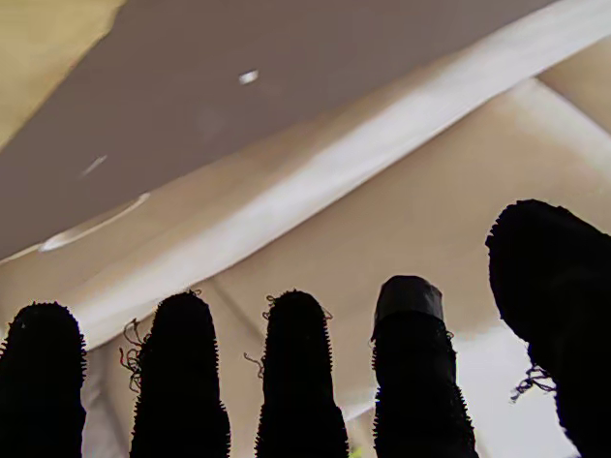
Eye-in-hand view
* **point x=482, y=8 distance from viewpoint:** 43.0 cm
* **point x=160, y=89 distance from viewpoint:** 33.9 cm
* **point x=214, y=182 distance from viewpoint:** 56.4 cm
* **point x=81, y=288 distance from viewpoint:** 60.8 cm
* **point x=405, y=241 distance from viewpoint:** 57.0 cm
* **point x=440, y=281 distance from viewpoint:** 55.9 cm
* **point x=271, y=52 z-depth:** 35.6 cm
